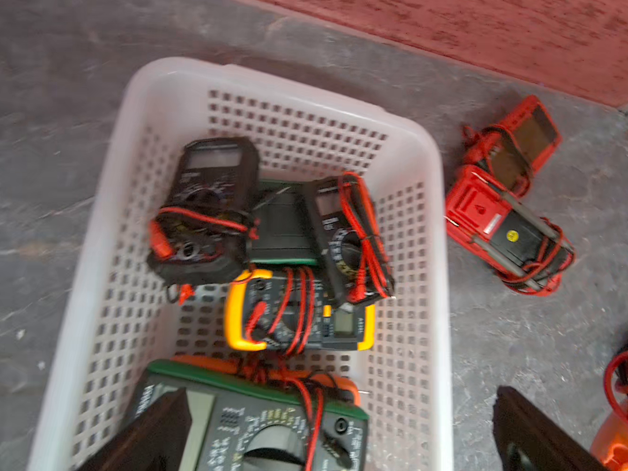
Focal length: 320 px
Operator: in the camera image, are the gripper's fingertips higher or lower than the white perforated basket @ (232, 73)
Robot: Lower.
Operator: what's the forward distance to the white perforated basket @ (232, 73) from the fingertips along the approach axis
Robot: 21.8 cm.
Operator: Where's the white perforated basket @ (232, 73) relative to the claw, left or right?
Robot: Left.
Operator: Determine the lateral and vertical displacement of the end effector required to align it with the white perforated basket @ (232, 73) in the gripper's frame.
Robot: Left by 8.6 cm, up by 7.6 cm.
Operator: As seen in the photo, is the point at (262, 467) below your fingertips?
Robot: Yes.
